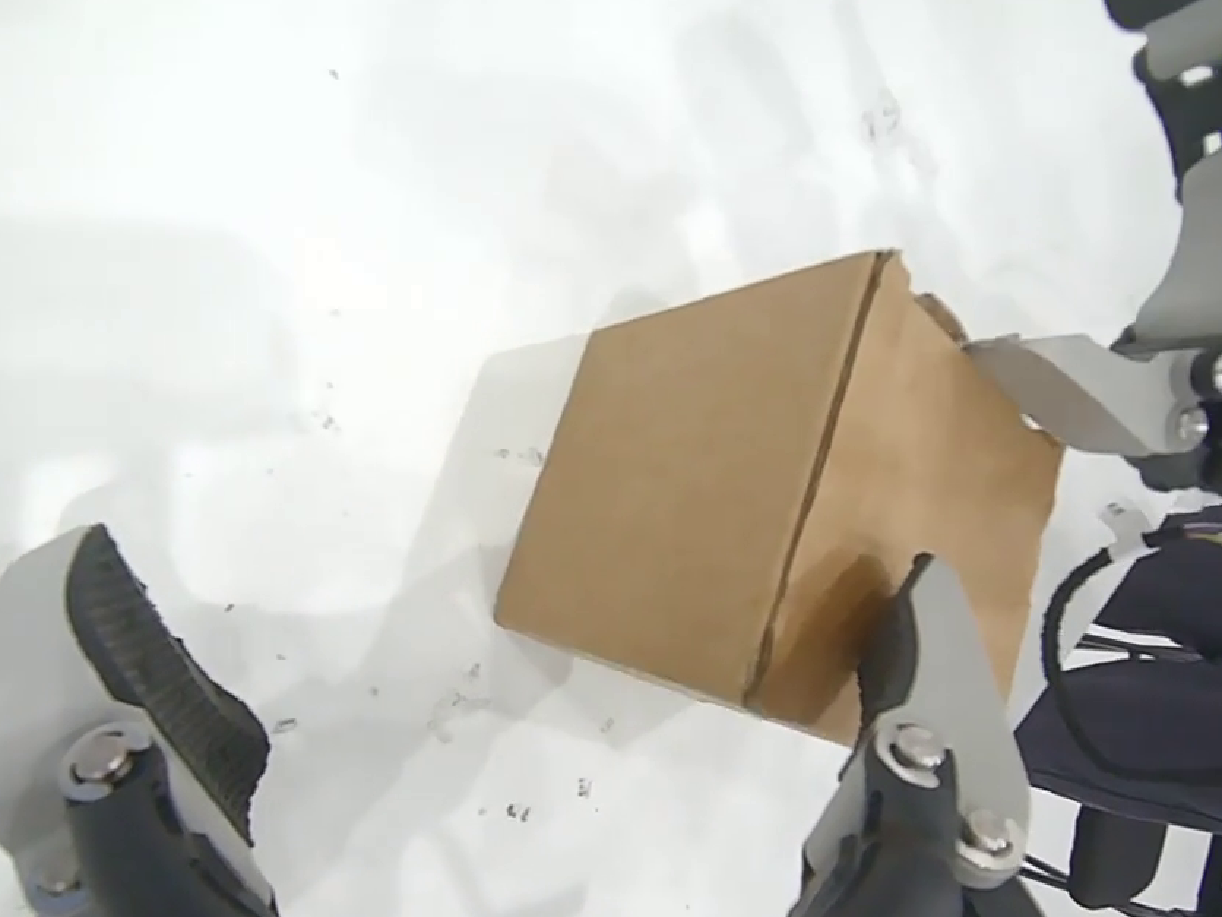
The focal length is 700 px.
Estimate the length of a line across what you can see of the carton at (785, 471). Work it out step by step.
Actual span ≈ 11.0 cm
Endpoints: (566, 399), (1038, 554)
Apparent span = √((1038 − 566)² + (554 − 399)²) = 497 px
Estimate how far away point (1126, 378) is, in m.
0.130
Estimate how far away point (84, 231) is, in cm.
12.0
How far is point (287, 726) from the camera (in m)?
0.147
